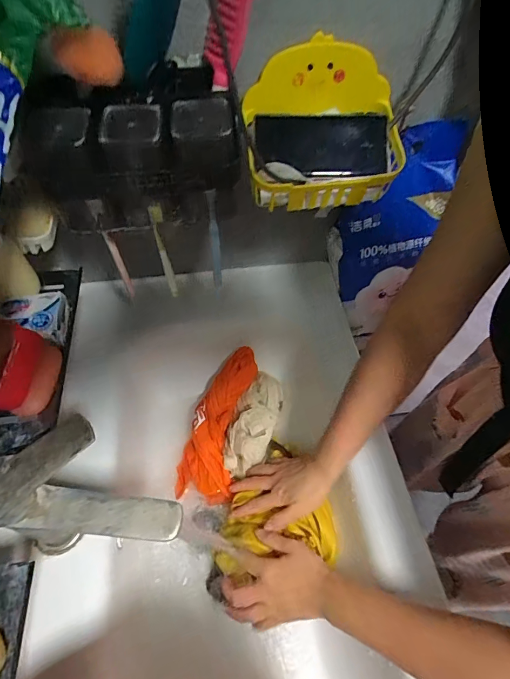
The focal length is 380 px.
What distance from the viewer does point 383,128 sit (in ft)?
1.564

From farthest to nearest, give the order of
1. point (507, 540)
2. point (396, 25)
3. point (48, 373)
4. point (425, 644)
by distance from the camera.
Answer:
point (507, 540) → point (396, 25) → point (48, 373) → point (425, 644)

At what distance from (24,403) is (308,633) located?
448 mm

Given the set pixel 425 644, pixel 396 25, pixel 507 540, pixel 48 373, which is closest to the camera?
pixel 425 644

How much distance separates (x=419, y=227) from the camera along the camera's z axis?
61.5cm

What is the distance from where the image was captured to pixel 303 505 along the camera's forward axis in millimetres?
507

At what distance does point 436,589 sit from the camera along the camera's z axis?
428mm

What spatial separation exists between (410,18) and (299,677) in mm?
805

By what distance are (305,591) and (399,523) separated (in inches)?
5.79

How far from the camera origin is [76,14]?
0.353 m

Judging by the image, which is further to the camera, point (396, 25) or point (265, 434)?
point (265, 434)

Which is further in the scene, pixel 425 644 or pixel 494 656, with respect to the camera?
pixel 425 644

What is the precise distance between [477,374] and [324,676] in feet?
1.388

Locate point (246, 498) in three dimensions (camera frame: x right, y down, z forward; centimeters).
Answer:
(-1.2, 23.0, 55.4)

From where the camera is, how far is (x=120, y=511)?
0.358m

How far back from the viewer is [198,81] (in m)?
0.441

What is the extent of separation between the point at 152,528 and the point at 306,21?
0.555 m

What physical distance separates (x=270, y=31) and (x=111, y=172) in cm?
23.5

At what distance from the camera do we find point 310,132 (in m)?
0.470

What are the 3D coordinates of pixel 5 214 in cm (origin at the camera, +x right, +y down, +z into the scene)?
(-28.9, -14.5, 44.4)

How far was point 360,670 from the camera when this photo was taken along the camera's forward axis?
45.1 cm

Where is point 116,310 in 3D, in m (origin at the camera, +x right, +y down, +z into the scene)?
(-0.241, -0.051, 0.670)

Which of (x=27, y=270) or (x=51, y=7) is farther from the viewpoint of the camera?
(x=27, y=270)
